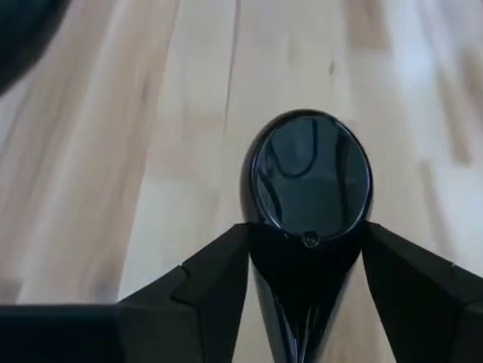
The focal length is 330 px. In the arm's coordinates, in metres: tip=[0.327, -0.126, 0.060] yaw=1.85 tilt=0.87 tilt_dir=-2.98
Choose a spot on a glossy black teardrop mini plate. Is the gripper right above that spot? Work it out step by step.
Glossy black teardrop mini plate: pixel (308, 180)
Spot straight below the gripper: (307, 241)
Offset right in the image ~ -0.003 m
Offset up in the image ~ 0.016 m
Image right, in the arm's axes = (cos(yaw), sin(yaw)) = (cos(1.85), sin(1.85)) = (-0.276, 0.961)
Image up, in the arm's axes = (-sin(yaw), cos(yaw)) = (-0.961, -0.276)
Move = offset right * image right + offset up * image up = -0.003 * (-0.276, 0.961) + 0.016 * (-0.961, -0.276) = (-0.015, -0.007) m
Target = tip + move = (0.327, -0.126) + (-0.015, -0.007) = (0.312, -0.133) m
Length of the move = sqrt((-0.015)**2 + (-0.007)**2) = 0.017 m
Lined up (within 0.02 m)? 0.017 < 0.02, so yes
